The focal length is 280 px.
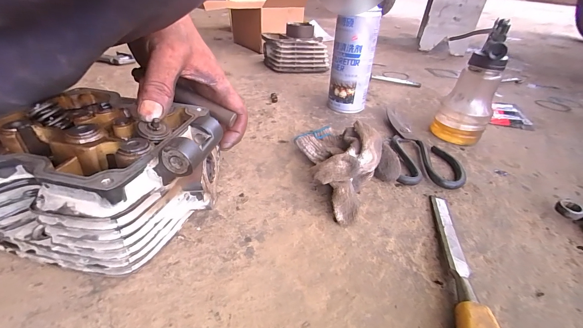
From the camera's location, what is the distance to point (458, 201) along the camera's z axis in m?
0.31

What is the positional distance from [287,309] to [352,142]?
18.4 centimetres

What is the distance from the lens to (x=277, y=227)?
0.26 metres

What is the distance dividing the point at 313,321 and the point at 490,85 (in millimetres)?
386

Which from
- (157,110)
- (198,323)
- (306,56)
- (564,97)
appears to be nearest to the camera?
(198,323)

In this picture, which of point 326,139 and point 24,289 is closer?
point 24,289

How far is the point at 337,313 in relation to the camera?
0.20m

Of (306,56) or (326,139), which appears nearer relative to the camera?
(326,139)

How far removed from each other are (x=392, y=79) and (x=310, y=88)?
0.22m

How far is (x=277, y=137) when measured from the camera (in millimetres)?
393

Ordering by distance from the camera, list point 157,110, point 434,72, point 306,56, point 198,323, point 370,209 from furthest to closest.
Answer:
point 434,72, point 306,56, point 370,209, point 157,110, point 198,323

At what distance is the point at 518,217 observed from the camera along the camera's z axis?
296 mm

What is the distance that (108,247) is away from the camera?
0.18 metres

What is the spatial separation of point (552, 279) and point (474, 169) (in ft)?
0.53

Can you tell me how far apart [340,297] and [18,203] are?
0.24 meters

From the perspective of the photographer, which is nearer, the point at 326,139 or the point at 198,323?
the point at 198,323

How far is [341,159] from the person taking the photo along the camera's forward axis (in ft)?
0.92

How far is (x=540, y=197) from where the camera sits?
32.4cm

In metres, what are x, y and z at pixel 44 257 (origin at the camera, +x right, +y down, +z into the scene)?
(-0.178, 0.067, 0.200)

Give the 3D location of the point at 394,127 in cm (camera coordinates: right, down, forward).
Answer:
(15.7, -5.5, 41.9)

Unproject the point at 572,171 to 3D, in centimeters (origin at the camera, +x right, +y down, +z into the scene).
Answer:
(40.3, 1.0, 39.6)

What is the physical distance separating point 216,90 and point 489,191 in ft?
1.09

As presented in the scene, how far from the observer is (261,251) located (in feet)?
0.76
